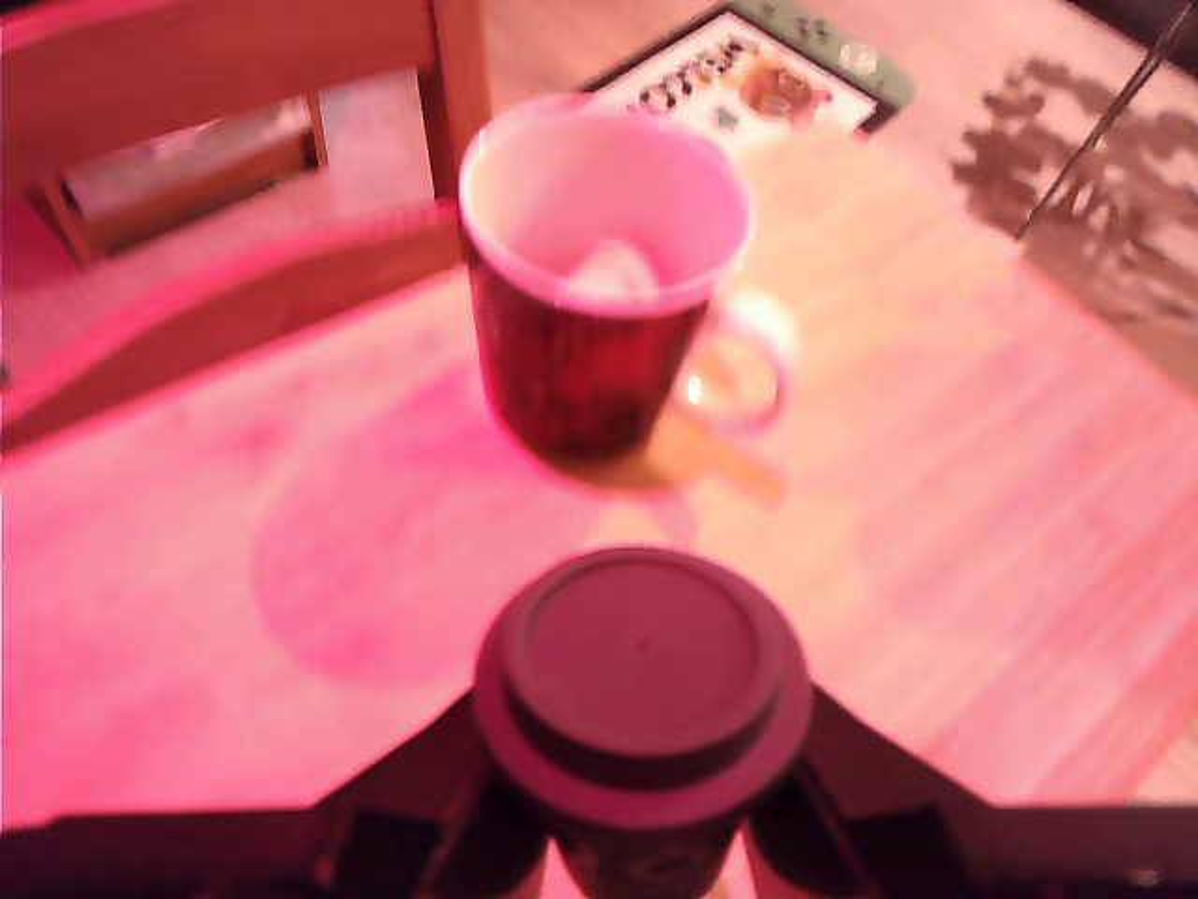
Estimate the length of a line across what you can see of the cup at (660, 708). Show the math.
Actual size ≈ 3.1 cm
Opposite edges: (527, 801), (788, 621)
Size in pixels = √((788 − 527)² + (801 − 621)²) = 317 px
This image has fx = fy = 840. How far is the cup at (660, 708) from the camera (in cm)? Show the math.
Depth = focal length × actual size ÷ size in pixels = 840 × 3.1 ÷ 317 = 8.2 cm
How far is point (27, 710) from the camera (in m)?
0.22
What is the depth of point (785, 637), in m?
0.09
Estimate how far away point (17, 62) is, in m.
0.32
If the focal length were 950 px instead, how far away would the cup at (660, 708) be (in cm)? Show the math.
Depth = focal length × actual size ÷ size in pixels = 950 × 3.1 ÷ 317 = 9.3 cm
